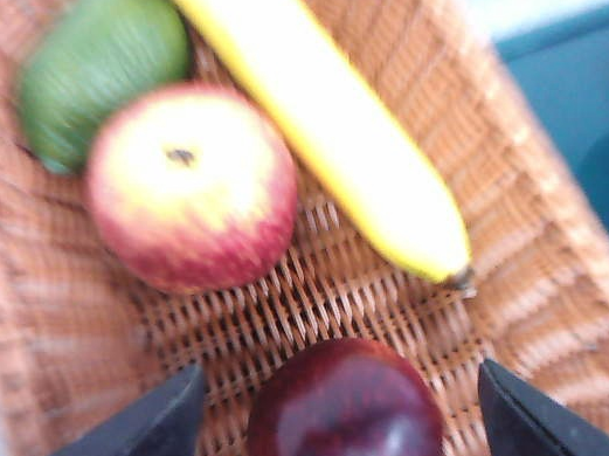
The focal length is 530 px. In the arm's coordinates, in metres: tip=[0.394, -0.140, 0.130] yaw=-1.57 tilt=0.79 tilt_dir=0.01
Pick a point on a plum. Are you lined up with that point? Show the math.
Plum: pixel (346, 429)
Spot straight below the gripper: (347, 399)
Gap right in the picture ≈ -0.001 m
Gap up in the picture ≈ -0.008 m
Picture right, in the arm's axes = (cos(yaw), sin(yaw)) = (cos(-1.57), sin(-1.57)) = (0.001, -1.000)
Picture up, in the arm's axes = (-sin(yaw), cos(yaw)) = (1.000, 0.001)
Move = gap right × picture right + gap up × picture up = -0.001 × (0.001, -1.000) + (-0.008) × (1.000, 0.001) = (-0.008, 0.001) m
New position = tip + move = (0.394, -0.140) + (-0.008, 0.001) = (0.386, -0.139) m
Distance to move = √((-0.008)² + 0.001²) = 0.008 m
Lined up (within 0.02 m)? 0.008 < 0.02, so yes
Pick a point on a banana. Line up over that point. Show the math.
Banana: pixel (317, 114)
Spot straight below the gripper: (347, 399)
Gap right in the picture ≈ -0.011 m
Gap up in the picture ≈ 0.108 m
Picture right, in the arm's axes = (cos(yaw), sin(yaw)) = (cos(-1.57), sin(-1.57)) = (0.001, -1.000)
Picture up, in the arm's axes = (-sin(yaw), cos(yaw)) = (1.000, 0.001)
Move = gap right × picture right + gap up × picture up = -0.011 × (0.001, -1.000) + 0.108 × (1.000, 0.001) = (0.108, 0.011) m
New position = tip + move = (0.394, -0.140) + (0.108, 0.011) = (0.502, -0.129) m
Distance to move = √(0.108² + 0.011²) = 0.109 m
Already lined up (within 0.02 m)? 0.109 ≥ 0.02, so no
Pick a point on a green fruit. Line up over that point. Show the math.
Green fruit: pixel (103, 66)
Spot straight below the gripper: (347, 399)
Gap right in the picture ≈ -0.090 m
Gap up in the picture ≈ 0.120 m
Picture right, in the arm's axes = (cos(yaw), sin(yaw)) = (cos(-1.57), sin(-1.57)) = (0.001, -1.000)
Picture up, in the arm's axes = (-sin(yaw), cos(yaw)) = (1.000, 0.001)
Move = gap right × picture right + gap up × picture up = -0.090 × (0.001, -1.000) + 0.120 × (1.000, 0.001) = (0.120, 0.090) m
New position = tip + move = (0.394, -0.140) + (0.120, 0.090) = (0.514, -0.050) m
Distance to move = √(0.120² + 0.090²) = 0.150 m
Already lined up (within 0.02 m)? 0.150 ≥ 0.02, so no
